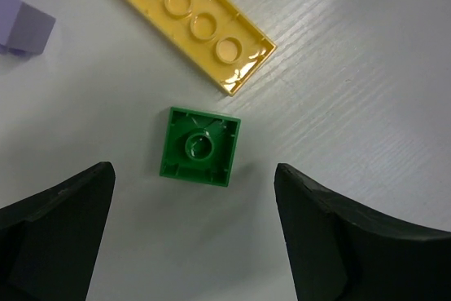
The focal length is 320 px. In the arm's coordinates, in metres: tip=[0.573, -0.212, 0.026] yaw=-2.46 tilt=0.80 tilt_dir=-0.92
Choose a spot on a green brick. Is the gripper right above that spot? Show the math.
Green brick: at (200, 146)
Going straight down, the gripper lands at: (192, 169)
Offset right in the picture ≈ 0.004 m
Offset up in the picture ≈ 0.011 m
Picture right, in the arm's axes = (cos(yaw), sin(yaw)) = (cos(-2.46), sin(-2.46)) = (-0.777, -0.630)
Picture up, in the arm's axes = (-sin(yaw), cos(yaw)) = (0.630, -0.777)
Move = offset right · picture right + offset up · picture up = 0.004 · (-0.777, -0.630) + 0.011 · (0.630, -0.777) = (0.004, -0.011) m
New position = tip + move = (0.573, -0.212) + (0.004, -0.011) = (0.577, -0.223) m
Distance to move = √(0.004² + (-0.011)²) = 0.012 m
Lined up (within 0.02 m)? 0.012 < 0.02, so yes
